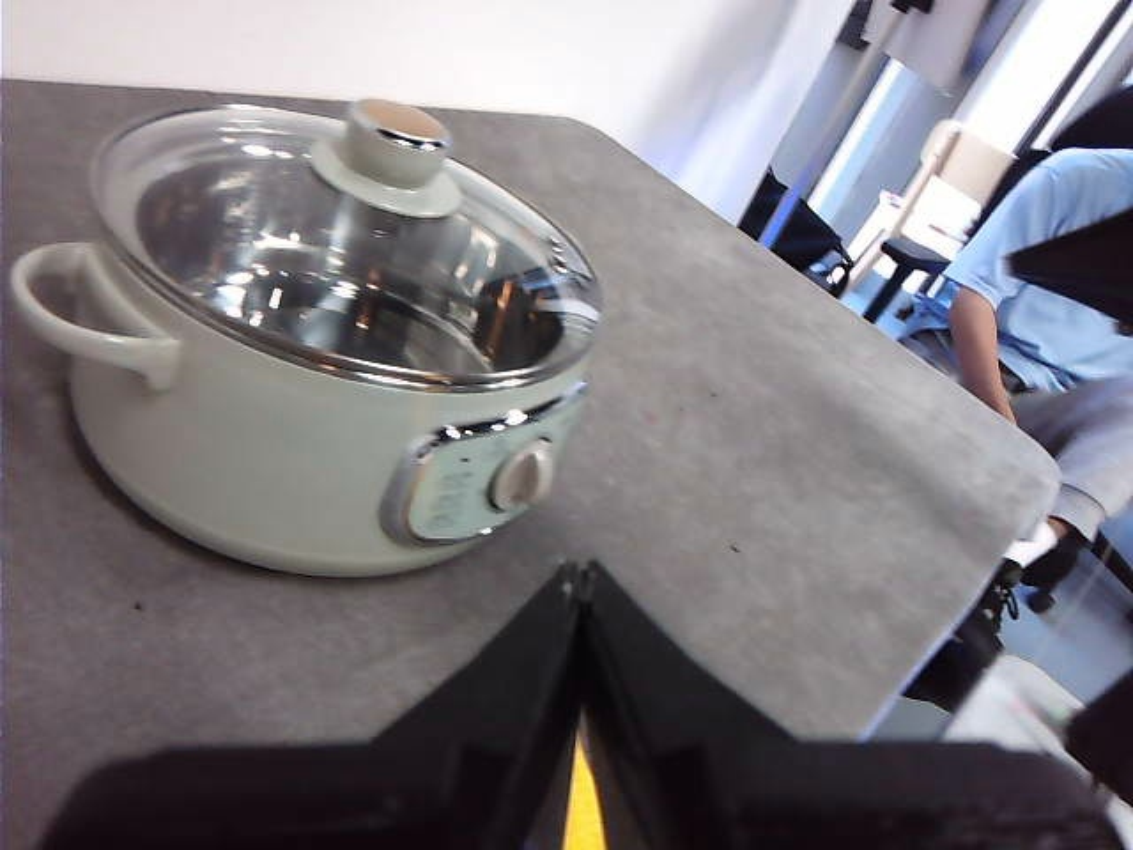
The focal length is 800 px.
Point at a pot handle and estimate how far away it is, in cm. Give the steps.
Location: (151, 353)
Endpoints: (31, 252), (152, 388)
Span in the image = √((152 - 31)² + (388 - 252)²) = 182 px
Physical span ≈ 6.6 cm
Depth = focal length · physical span / span in the image = 800 · 6.6 / 182 = 29.0 cm
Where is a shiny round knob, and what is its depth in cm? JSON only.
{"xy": [524, 477], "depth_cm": 37.3}
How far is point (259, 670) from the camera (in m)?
0.34
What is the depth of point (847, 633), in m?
0.51
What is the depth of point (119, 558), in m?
0.36
